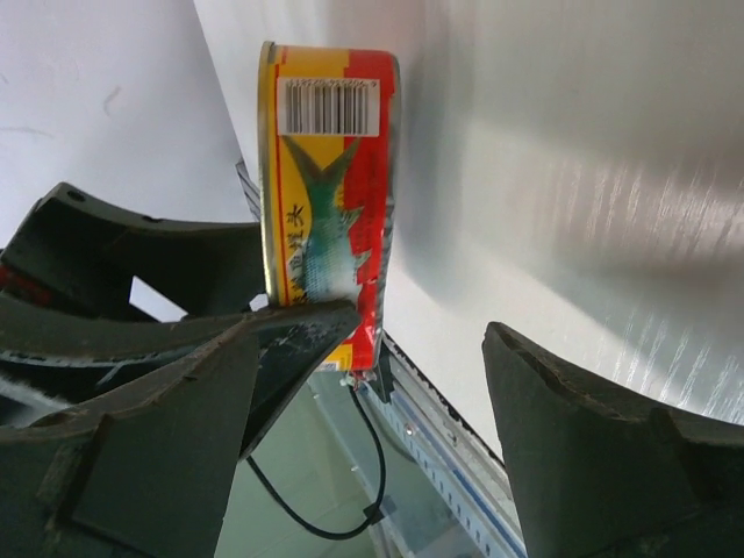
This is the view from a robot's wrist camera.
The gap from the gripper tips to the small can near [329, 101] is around 7.3cm.
